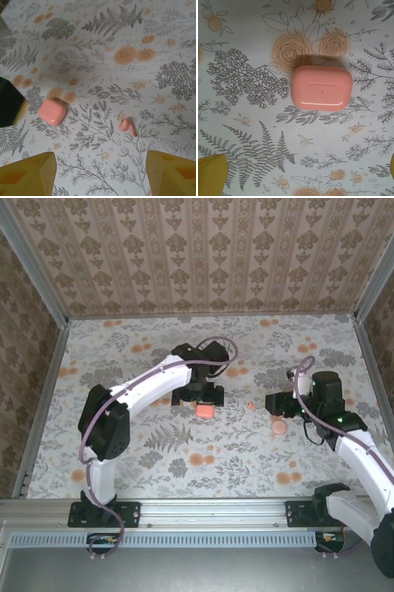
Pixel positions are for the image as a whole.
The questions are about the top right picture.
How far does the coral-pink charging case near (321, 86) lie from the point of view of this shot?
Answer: Approximately 0.153 metres.
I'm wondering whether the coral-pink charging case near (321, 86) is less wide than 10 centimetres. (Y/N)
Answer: Y
